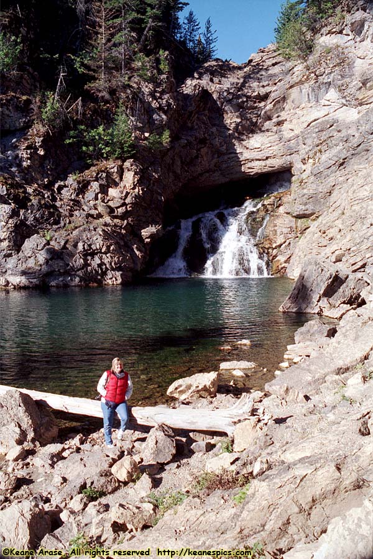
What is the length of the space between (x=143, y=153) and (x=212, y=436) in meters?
40.9

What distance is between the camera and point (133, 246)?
4200cm

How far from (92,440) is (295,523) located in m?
5.62

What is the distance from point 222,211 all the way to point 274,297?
954 inches

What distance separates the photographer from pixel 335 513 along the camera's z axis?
12.7 ft

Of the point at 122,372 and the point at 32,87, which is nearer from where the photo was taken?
the point at 122,372

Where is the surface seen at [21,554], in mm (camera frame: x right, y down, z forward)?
(-2167, 3612, 4957)

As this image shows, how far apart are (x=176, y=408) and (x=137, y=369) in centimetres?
464

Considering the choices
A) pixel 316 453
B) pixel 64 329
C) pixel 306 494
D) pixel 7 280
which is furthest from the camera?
pixel 7 280

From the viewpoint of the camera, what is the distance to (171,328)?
63.6ft

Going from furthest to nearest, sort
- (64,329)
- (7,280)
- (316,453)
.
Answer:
(7,280)
(64,329)
(316,453)

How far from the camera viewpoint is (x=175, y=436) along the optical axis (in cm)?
800

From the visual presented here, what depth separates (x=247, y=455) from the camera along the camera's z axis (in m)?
6.21

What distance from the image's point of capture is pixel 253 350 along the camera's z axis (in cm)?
1548

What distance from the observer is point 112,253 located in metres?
39.4

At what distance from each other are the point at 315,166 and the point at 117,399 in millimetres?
41599

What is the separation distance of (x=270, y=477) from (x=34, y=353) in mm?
12972

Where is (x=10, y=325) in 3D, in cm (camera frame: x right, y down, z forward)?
(-940, 248, 2020)

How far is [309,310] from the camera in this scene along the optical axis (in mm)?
22609

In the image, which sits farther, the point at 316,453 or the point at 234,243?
the point at 234,243

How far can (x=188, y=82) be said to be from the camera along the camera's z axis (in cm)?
5088

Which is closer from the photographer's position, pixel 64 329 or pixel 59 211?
pixel 64 329

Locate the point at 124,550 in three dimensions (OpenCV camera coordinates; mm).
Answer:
(-754, 3274, 4555)
